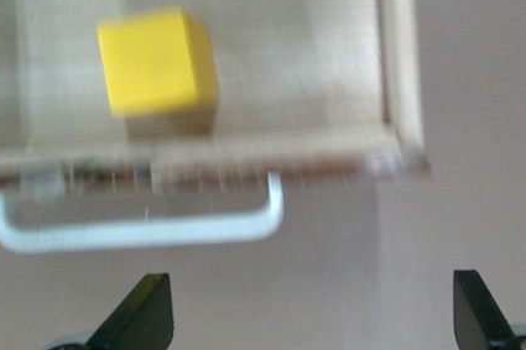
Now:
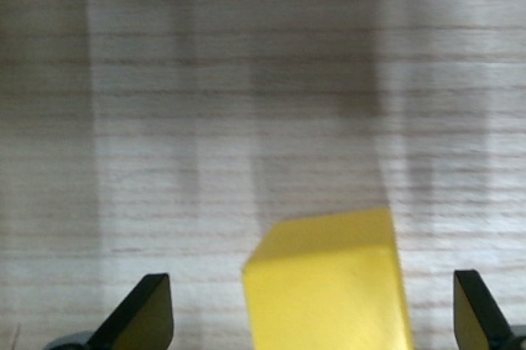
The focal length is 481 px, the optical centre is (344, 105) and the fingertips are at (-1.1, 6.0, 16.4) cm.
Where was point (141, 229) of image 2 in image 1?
[45, 44]
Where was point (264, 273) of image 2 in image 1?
[111, 33]
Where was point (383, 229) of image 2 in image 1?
[186, 12]
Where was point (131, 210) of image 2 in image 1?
[39, 31]
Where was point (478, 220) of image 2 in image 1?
[258, 30]
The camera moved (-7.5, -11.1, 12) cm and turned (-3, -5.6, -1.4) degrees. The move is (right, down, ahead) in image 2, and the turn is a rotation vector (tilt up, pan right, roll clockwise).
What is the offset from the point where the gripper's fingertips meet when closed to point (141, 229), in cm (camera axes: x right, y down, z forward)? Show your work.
Same point in image 1: (45, 44)
Lens distortion: small
With the camera's turn undone = (45, 44) rotated by (3, 5.6, 1.4) degrees = (106, 16)
Parallax in y = 16 − 229 = -213 px
Pixels from centre = 16 − 105 = -89 px
Depth = (focal length × move down − pixels from centre × move ahead) / parallax = (481 × (-11.1) − (-89) × 12) / (-213) = (-5339.1 − (-1068)) / (-213) = -4271.1 / (-213) = 20.1 cm
Right of the camera = (x − centre x) × depth / focal length = (141 − 344) × 20.1 / 481 = -8.5 cm
Down from the camera = (y − centre y) × depth / focal length = (229 − 105) × 20.1 / 481 = 5.2 cm
Offset = (right, down, depth) − fingertips = (-8.5, 5.2, 20.1) − (-1.1, 6.0, 16.4) = (-7.4, -0.8, 3.7) cm
Between the fingers? no
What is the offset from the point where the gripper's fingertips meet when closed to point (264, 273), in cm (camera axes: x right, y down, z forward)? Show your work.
Same point in image 1: (111, 33)
Lens distortion: small
With the camera's turn undone = (111, 33) rotated by (3, 5.6, 1.4) degrees = (167, 6)
Parallax in y = 6 − 273 = -267 px
Pixels from centre = 6 − 105 = -99 px
Depth = (focal length × move down − pixels from centre × move ahead) / parallax = (481 × (-11.1) − (-99) × 12) / (-267) = (-5339.1 − (-1188)) / (-267) = -4151.1 / (-267) = 15.5 cm
Right of the camera = (x − centre x) × depth / focal length = (264 − 344) × 15.5 / 481 = -2.6 cm
Down from the camera = (y − centre y) × depth / focal length = (273 − 105) × 15.5 / 481 = 5.4 cm
Offset = (right, down, depth) − fingertips = (-2.6, 5.4, 15.5) − (-1.1, 6.0, 16.4) = (-1.5, -0.6, -0.9) cm
Between the fingers? yes
